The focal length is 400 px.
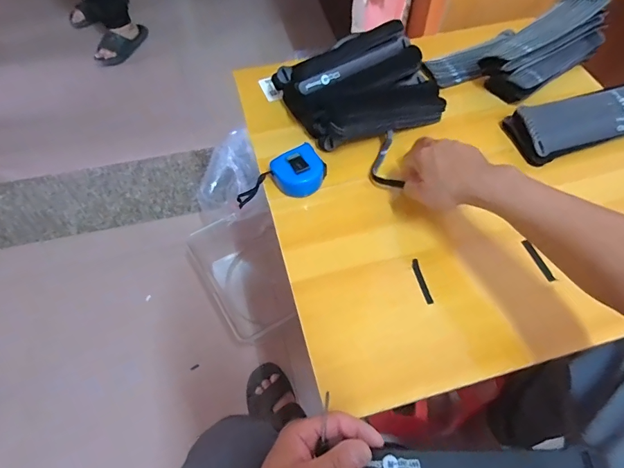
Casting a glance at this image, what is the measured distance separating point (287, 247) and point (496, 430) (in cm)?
55.9

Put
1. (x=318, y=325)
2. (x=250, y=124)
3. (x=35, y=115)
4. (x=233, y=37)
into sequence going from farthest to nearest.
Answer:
(x=233, y=37)
(x=35, y=115)
(x=250, y=124)
(x=318, y=325)

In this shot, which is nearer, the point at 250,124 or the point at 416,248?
the point at 416,248

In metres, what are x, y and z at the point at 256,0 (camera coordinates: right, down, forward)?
(-0.239, -1.008, 1.728)

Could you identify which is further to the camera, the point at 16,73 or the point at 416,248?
the point at 16,73

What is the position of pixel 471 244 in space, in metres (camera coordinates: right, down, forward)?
(0.206, 0.013, 0.517)

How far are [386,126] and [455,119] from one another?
0.516 ft

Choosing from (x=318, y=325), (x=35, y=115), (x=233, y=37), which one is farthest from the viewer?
(x=233, y=37)

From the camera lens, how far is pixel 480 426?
0.796 meters

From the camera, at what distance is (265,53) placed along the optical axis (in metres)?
1.642

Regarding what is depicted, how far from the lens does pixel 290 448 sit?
35.3 centimetres

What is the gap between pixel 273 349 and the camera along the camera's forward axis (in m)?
0.937

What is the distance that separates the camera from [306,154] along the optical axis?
22.24 inches

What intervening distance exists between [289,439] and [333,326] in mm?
159

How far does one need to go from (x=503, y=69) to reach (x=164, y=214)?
2.976 feet

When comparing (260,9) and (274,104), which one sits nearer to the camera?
(274,104)

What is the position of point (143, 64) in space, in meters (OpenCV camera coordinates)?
(-0.643, -0.647, 1.526)

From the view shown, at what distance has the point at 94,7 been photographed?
57.40 inches

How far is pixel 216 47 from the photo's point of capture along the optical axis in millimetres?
1639

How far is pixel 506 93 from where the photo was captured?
66.4cm

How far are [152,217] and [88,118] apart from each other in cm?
54.6

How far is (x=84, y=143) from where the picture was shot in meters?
1.366

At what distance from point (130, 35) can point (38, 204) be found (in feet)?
2.494
